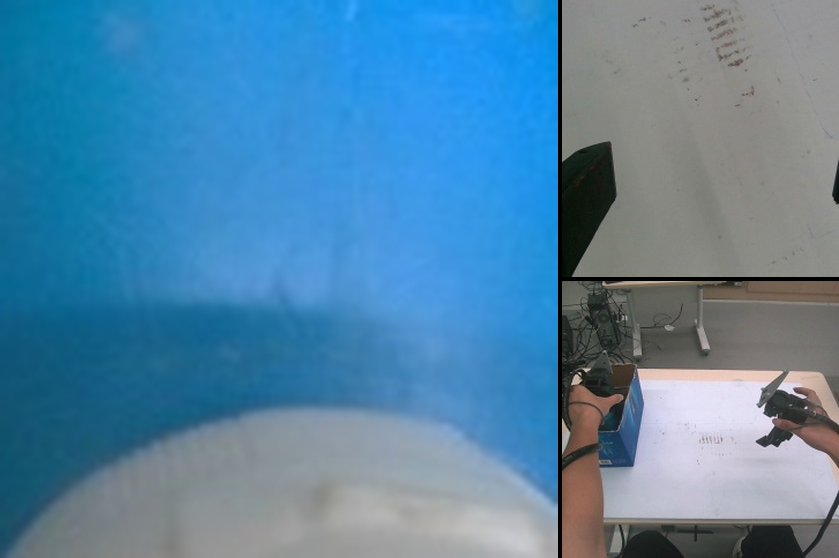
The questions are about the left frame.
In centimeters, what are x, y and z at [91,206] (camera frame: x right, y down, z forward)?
(-1.2, -0.5, 6.7)

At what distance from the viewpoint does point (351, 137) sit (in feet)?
0.228

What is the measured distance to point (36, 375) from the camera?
6.8 cm

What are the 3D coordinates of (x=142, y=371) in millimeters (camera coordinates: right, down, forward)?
(-9, 6, 67)

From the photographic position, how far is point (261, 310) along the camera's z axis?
2.68 inches

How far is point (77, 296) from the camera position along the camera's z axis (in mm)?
67

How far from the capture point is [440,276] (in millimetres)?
72

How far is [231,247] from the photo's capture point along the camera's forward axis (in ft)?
0.222

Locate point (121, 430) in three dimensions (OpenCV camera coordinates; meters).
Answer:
(-0.010, 0.009, 0.068)

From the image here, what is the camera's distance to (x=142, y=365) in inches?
2.66

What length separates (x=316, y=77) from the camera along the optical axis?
0.069 metres

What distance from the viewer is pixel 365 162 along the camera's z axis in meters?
0.070
